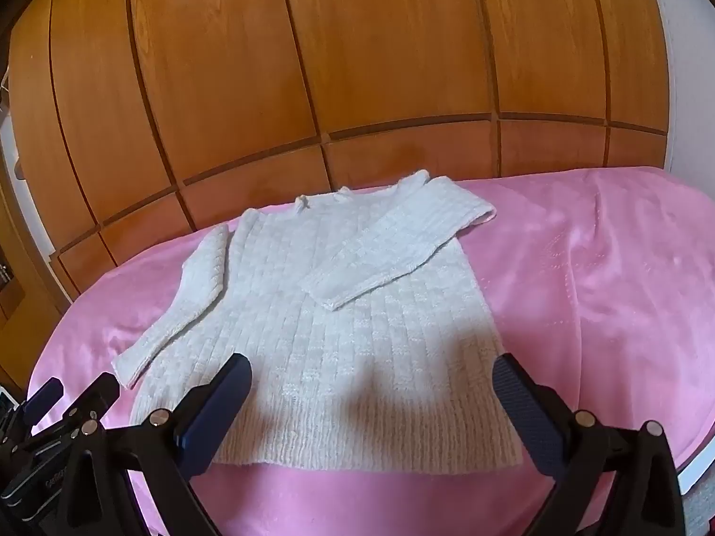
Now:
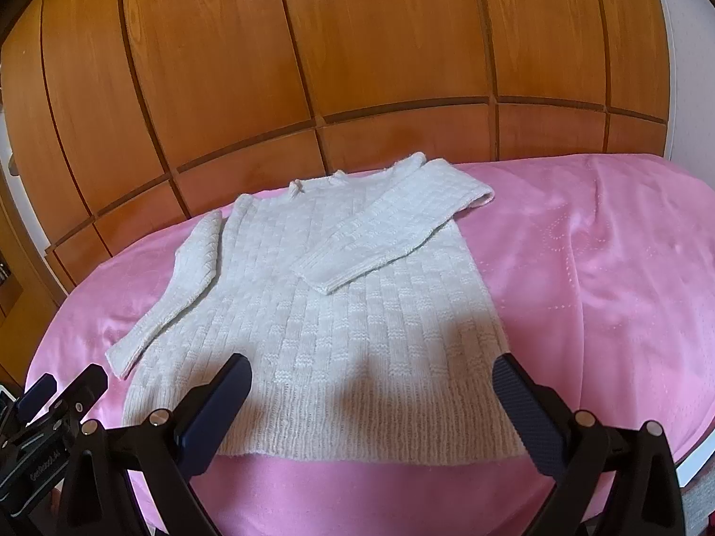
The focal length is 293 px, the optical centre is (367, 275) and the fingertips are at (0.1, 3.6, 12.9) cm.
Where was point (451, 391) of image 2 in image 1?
[452, 405]
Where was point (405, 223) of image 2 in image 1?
[409, 241]
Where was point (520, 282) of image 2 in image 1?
[520, 299]
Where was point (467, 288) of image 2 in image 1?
[469, 305]
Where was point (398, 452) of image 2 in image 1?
[402, 462]
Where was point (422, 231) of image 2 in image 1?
[425, 249]
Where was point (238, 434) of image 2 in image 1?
[246, 443]
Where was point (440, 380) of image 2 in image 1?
[442, 394]
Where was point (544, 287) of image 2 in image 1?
[543, 303]
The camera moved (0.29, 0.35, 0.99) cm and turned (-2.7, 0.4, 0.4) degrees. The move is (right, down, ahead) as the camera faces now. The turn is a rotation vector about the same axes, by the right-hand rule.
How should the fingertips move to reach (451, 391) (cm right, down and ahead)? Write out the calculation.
Same point in image 1: (452, 405)
Lens distortion: too large to triangulate
Estimated depth ≈ 20.6 cm
Right of the camera ≈ 6.4 cm
Down from the camera ≈ 8.9 cm
From the fingertips = (right, down, depth) − fingertips = (6.4, 8.9, 20.6) − (0.1, 3.6, 12.9) = (6.3, 5.3, 7.7) cm
Would closing now pinch that exact spot? no
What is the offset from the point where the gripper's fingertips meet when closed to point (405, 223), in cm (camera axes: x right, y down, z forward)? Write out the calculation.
Same point in image 1: (409, 241)
Lens distortion: small
Corrected for the turn = (409, 241) rotated by (2.7, -0.4, -0.4) degrees = (407, 227)
Disparity in y = 227 − 223 = 4 px, too small to triangulate
Estimated depth ≈ 36.0 cm
Right of the camera = (x − centre x) × depth / focal length = (405 − 367) × 36.0 / 293 = 4.7 cm
Down from the camera = (y − centre y) × depth / focal length = (223 − 275) × 36.0 / 293 = -6.4 cm
From the fingertips = (right, down, depth) − fingertips = (4.7, -6.4, 36.0) − (0.1, 3.6, 12.9) = (4.6, -10.0, 23.1) cm
Would closing now pinch that exact spot? no
